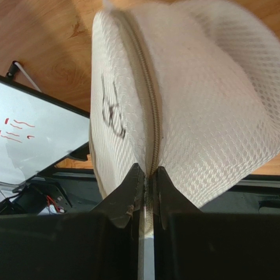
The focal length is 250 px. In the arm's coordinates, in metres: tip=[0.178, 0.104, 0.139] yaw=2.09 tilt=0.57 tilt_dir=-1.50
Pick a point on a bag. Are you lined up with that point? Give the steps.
Bag: pixel (209, 99)
Where the gripper would land: (219, 85)
Offset right in the picture ≈ 0.017 m, ignoring height (the point only appears left of the landing spot because of the viewpoint)
Offset up in the picture ≈ 0.030 m, ignoring height (the point only appears below the landing spot because of the viewpoint)
Picture right, in the arm's axes = (cos(yaw), sin(yaw)) = (cos(2.09), sin(2.09)) = (-0.496, 0.868)
Picture up, in the arm's axes = (-sin(yaw), cos(yaw)) = (-0.868, -0.496)
Move = offset right * picture right + offset up * picture up = 0.017 * (-0.496, 0.868) + 0.030 * (-0.868, -0.496) = (-0.034, 0.000) m
Target = tip + move = (0.178, 0.104) + (-0.034, 0.000) = (0.144, 0.104) m
Length of the move = sqrt((-0.034)^2 + 0.000^2) = 0.034 m
Lined up (within 0.02 m)? 0.034 >= 0.02, so no
